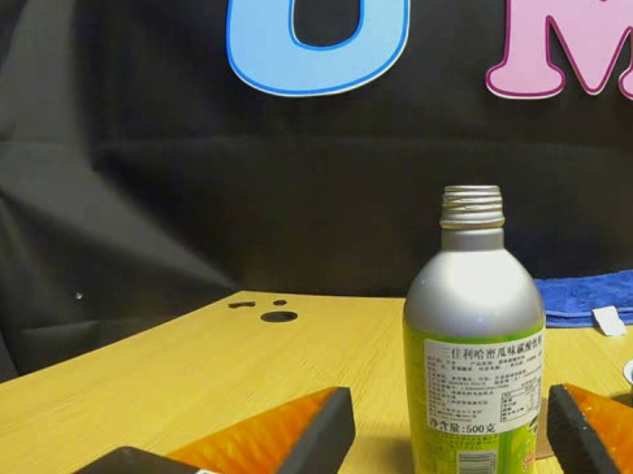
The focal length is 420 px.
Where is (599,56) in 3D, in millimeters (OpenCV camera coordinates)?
(389, -299, 438)

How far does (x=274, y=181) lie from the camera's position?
0.626 meters

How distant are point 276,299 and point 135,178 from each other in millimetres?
340

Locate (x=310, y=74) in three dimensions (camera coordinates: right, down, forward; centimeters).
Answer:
(-2.2, -26.3, 56.5)

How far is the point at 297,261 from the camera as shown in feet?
2.145

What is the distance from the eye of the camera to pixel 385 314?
56.8 cm

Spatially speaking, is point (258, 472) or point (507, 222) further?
point (507, 222)

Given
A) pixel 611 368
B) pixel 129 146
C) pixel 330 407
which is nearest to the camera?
pixel 330 407

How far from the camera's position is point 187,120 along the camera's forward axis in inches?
25.26

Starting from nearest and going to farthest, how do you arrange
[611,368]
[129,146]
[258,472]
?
[258,472], [611,368], [129,146]

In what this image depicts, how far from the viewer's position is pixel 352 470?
25.3cm

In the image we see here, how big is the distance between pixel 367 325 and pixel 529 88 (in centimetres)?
43.5

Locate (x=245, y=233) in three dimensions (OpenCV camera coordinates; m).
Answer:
(-0.116, -0.005, 0.663)

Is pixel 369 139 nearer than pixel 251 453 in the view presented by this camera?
No

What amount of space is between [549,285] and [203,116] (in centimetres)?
61.9

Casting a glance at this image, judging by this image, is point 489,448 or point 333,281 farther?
point 333,281

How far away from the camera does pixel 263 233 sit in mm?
655

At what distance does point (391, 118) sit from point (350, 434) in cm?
50.5

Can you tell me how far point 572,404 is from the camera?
0.358 feet

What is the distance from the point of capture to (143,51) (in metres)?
0.642

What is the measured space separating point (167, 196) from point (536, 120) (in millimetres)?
603

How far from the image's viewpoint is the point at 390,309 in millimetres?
588

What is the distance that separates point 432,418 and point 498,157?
0.467 metres
